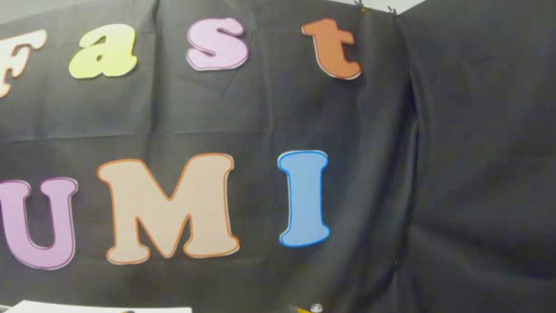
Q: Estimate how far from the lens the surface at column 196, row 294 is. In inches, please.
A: 30.0 in
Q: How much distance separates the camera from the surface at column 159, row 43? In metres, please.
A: 0.846 m
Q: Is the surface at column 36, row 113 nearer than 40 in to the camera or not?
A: yes
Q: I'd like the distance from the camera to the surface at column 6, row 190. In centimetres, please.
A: 60.7 cm
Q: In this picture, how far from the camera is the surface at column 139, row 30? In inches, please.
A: 32.6 in
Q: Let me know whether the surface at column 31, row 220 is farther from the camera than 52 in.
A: no
